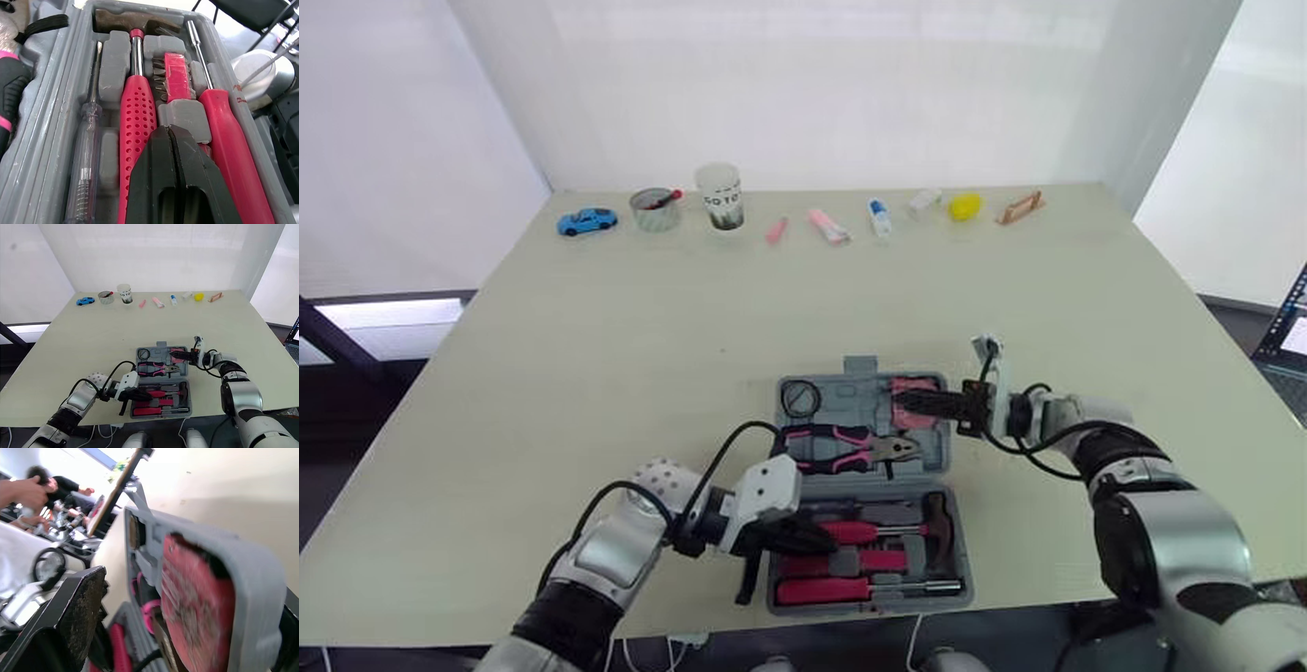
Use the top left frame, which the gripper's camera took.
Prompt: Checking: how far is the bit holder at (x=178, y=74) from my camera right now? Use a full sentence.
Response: The photo places the bit holder at (x=178, y=74) at a depth of 5.0 inches.

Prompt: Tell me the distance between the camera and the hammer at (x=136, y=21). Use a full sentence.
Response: The estimated depth of the hammer at (x=136, y=21) from the camera is 5.9 inches.

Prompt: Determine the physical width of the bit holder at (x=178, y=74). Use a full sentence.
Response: The bit holder at (x=178, y=74) measures 1.0 inches across.

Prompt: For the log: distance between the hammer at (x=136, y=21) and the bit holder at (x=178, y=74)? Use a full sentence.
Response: distance from the hammer at (x=136, y=21) to the bit holder at (x=178, y=74) is roughly 2.5 inches

